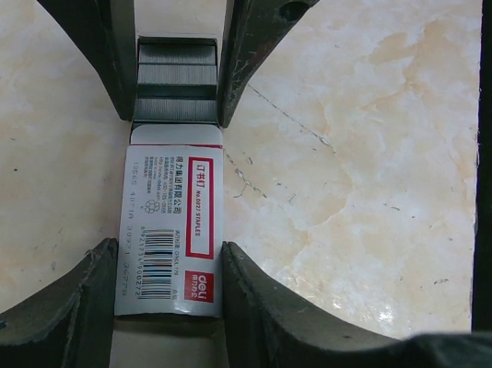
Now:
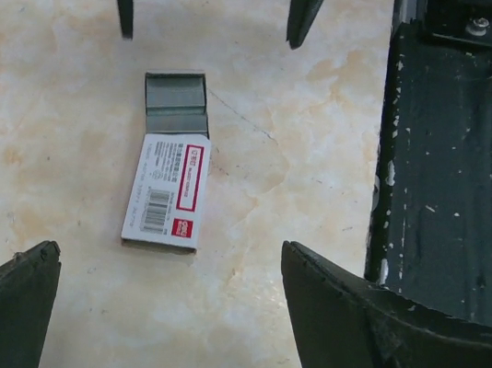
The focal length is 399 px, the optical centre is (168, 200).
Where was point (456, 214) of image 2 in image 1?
out of view
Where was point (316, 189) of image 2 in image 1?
[392, 219]
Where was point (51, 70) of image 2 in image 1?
[25, 46]
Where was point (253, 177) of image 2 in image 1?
[302, 200]
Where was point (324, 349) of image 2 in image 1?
on the gripper
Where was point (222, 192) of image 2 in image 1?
[258, 223]
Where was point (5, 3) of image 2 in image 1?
out of view
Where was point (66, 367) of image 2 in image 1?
out of view
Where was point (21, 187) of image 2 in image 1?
out of view
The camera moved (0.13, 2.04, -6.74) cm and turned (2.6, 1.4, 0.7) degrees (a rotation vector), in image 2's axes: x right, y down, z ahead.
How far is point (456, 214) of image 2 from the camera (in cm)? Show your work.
Match in image 1: out of view, so can't triangulate
Estimated depth: about 21.7 cm
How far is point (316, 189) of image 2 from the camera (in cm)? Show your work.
Match in image 1: (392, 219)
Lens distortion: small
Without the rotation = (392, 219) rotated by (-2.6, -1.4, -0.7) degrees = (380, 234)
Shift in x = 380 - 316 = 64 px
Pixels from centre = 380 - 168 = 212 px
Depth = (focal length * move right - pixels from centre * move ahead) / shift = (399 * 0.13 - 212 * (-6.74)) / 64 = (51.87 - (-1428.88)) / 64 = 1480.75 / 64 = 23.1 cm
